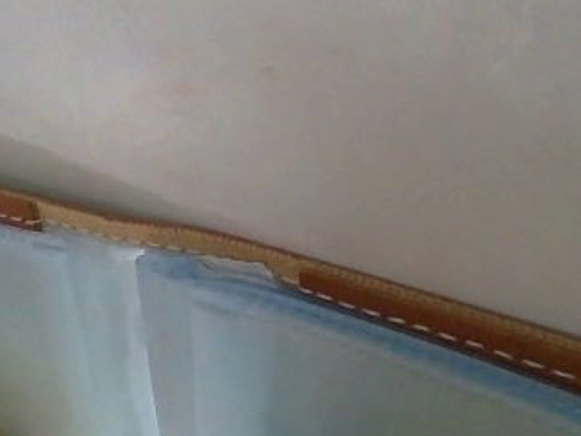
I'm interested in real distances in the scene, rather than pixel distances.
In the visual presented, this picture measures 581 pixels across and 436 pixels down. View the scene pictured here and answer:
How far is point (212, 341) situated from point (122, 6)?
0.142 feet

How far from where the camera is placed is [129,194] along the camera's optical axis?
99 mm

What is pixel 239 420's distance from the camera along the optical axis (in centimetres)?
9.6

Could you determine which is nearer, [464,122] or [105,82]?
[464,122]

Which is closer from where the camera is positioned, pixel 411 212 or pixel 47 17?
pixel 411 212

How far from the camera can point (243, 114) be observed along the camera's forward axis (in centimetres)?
8.3

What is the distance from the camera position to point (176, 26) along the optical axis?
8.4 cm

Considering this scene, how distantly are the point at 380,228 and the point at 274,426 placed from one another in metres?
0.033

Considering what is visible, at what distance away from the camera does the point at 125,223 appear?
9.8cm

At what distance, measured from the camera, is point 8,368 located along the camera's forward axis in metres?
0.127

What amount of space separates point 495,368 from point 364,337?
14mm

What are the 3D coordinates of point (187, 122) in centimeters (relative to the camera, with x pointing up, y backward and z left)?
(1.2, -8.8, 1.3)

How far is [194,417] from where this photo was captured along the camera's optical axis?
0.333 feet

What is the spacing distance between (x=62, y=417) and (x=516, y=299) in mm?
87

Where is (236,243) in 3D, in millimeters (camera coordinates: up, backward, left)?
(-3, -89, 7)

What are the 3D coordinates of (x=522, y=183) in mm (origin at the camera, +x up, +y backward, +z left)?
(3, -67, -22)

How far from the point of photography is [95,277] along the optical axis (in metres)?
0.103

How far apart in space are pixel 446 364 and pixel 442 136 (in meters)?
0.024

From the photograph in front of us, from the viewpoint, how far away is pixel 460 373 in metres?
0.074
